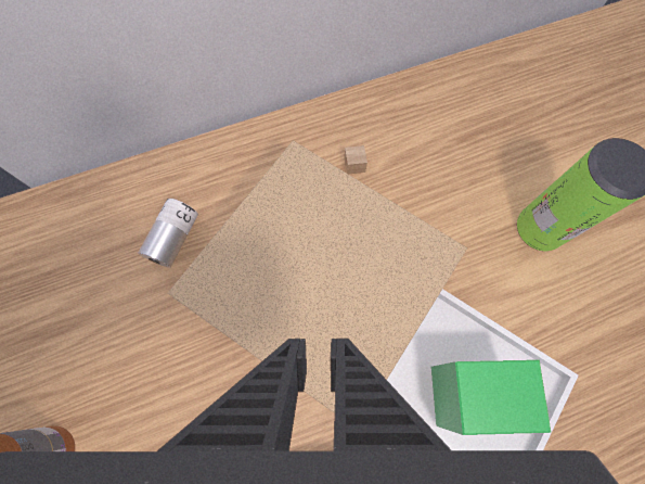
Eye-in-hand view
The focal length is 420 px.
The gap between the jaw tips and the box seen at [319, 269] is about 18.2 cm.
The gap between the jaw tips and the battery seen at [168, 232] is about 29.0 cm.
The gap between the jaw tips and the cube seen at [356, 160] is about 31.3 cm.
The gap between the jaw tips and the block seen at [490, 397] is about 20.7 cm.
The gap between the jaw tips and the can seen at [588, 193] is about 28.0 cm.
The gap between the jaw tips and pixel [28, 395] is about 36.3 cm.
